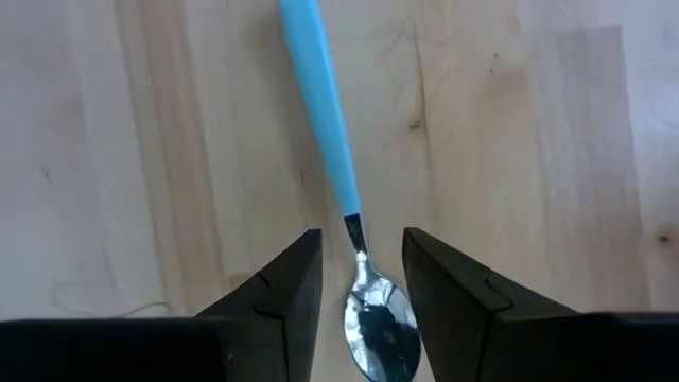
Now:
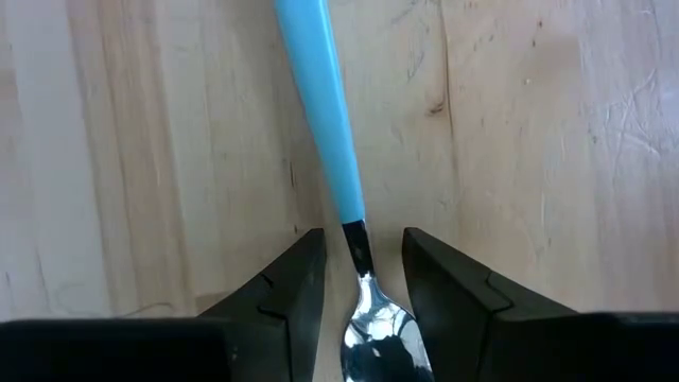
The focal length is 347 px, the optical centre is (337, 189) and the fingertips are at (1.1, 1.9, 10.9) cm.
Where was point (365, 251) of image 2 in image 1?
[360, 236]
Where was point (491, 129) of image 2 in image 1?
[459, 140]
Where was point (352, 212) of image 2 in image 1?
[351, 207]
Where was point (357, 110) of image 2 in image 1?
[353, 127]
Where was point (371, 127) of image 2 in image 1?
[365, 140]
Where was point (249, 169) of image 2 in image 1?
[269, 172]
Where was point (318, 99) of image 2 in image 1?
[324, 119]
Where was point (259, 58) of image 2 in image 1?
[276, 87]
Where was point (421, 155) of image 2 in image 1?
[404, 162]
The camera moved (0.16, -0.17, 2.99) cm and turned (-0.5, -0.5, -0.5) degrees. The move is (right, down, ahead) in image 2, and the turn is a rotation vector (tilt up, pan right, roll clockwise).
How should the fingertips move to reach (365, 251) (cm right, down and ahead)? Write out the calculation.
Match in image 1: (360, 236)
Lens distortion: small
Corrected for the turn = (360, 236) rotated by (0.5, 0.5, 0.5) degrees = (363, 233)
Parallax in y = 233 - 251 = -18 px
Pixels from centre = 233 - 189 = 44 px
Depth = (focal length · move down - pixels from centre · move ahead) / parallax = (347 · (-0.17) - 44 · 2.99) / (-18) = (-58.99 - 131.56) / (-18) = -190.55 / (-18) = 10.6 cm
Right of the camera = (x - centre x) · depth / focal length = (365 - 337) · 10.6 / 347 = 0.9 cm
Down from the camera = (y - centre y) · depth / focal length = (251 - 189) · 10.6 / 347 = 1.9 cm
From the fingertips = (right, down, depth) - fingertips = (0.9, 1.9, 10.6) - (1.1, 1.9, 10.9) = (-0.2, 0.0, -0.3) cm
Is that point where the fingertips would close? yes
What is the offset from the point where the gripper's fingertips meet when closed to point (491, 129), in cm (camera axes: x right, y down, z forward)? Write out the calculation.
Match in image 1: (459, 140)
Lens distortion: small
Corrected for the turn = (459, 140) rotated by (0.5, 0.5, 0.5) degrees = (463, 138)
Parallax in x = 463 - 491 = -28 px
Pixels from centre = 463 - 337 = 126 px
Depth = (focal length · move right - pixels from centre · move ahead) / parallax = (347 · 0.16 - 126 · 2.99) / (-28) = (55.52 - 376.74) / (-28) = -321.22 / (-28) = 11.5 cm
Right of the camera = (x - centre x) · depth / focal length = (491 - 337) · 11.5 / 347 = 5.1 cm
Down from the camera = (y - centre y) · depth / focal length = (129 - 189) · 11.5 / 347 = -2.0 cm
From the fingertips = (right, down, depth) - fingertips = (5.1, -2.0, 11.5) - (1.1, 1.9, 10.9) = (4.0, -3.9, 0.6) cm
Is that point where the fingertips would close? no
